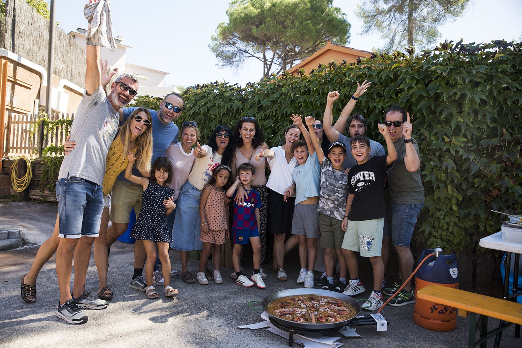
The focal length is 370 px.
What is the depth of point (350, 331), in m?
2.99
